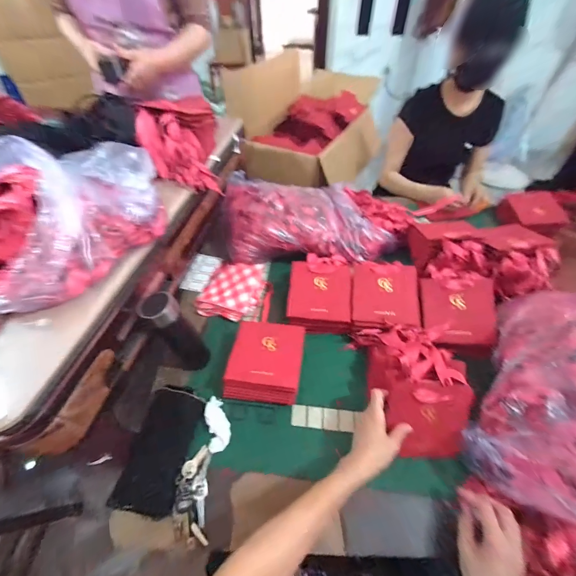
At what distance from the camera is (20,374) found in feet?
1.131

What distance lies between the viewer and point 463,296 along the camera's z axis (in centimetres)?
58.9

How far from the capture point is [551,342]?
18.13 inches

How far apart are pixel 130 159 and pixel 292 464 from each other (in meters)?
0.656

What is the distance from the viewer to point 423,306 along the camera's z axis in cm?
60.7

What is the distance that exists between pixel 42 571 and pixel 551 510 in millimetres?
1165

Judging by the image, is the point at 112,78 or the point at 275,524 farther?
the point at 112,78

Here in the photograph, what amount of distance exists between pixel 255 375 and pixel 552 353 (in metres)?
0.517

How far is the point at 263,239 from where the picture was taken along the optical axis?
2.453ft

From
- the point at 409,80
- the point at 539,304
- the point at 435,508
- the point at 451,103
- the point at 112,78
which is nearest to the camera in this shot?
the point at 435,508

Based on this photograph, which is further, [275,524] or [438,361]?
[438,361]

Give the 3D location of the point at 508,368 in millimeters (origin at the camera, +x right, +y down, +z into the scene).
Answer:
(389, 142, 487)

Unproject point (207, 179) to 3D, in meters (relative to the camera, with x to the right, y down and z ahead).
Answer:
(-0.187, -0.251, 0.640)

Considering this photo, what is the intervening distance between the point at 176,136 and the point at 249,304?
0.403m

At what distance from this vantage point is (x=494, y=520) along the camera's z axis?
387 millimetres

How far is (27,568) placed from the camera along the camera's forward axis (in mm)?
716

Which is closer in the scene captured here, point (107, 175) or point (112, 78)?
point (107, 175)

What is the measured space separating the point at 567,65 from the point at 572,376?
6.980 feet

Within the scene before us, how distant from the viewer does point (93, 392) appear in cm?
40.9

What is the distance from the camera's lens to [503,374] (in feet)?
1.611

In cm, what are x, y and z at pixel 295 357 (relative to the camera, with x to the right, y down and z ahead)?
(1.5, 14.1, 56.2)

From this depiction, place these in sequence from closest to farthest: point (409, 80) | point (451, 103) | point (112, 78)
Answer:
point (112, 78) < point (451, 103) < point (409, 80)

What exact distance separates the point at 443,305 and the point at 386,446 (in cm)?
32.5
